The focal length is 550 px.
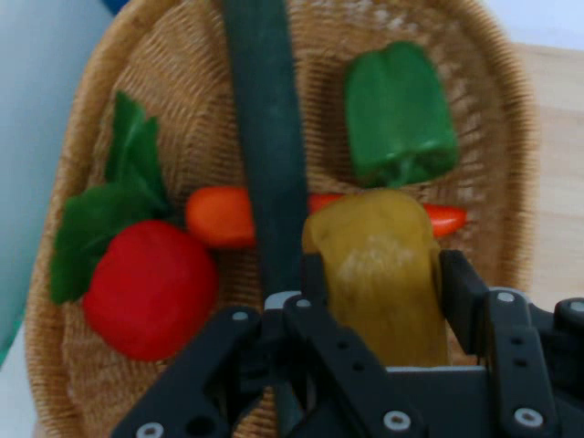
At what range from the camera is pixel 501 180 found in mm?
320

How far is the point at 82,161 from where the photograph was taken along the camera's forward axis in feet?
1.107

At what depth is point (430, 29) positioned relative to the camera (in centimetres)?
35.4

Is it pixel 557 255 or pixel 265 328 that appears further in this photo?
pixel 557 255

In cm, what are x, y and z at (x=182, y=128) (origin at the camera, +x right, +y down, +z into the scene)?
(-7.7, -6.3, 38.8)

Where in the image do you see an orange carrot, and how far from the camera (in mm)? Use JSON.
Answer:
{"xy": [218, 216], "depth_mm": 339}

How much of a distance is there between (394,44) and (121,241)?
0.648 feet

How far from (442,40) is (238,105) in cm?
14.0

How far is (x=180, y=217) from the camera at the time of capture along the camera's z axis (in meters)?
0.359

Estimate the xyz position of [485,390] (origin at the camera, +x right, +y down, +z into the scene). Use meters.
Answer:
(0.039, 0.035, 0.112)

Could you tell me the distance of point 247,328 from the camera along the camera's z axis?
0.452ft

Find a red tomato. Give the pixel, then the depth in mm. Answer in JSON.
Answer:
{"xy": [151, 288], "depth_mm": 306}

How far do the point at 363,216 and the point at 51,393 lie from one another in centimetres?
23.8

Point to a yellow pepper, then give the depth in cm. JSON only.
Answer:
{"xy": [381, 273], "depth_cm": 18.7}

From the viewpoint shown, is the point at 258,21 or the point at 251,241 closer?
the point at 258,21

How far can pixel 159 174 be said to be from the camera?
1.179 feet

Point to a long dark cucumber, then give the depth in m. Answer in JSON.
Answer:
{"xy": [267, 154], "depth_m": 0.304}

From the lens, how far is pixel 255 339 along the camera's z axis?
0.140 meters

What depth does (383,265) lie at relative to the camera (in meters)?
0.188

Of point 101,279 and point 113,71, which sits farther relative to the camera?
point 113,71

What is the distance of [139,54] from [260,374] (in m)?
0.274

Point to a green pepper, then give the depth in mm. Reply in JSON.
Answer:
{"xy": [399, 113], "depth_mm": 312}
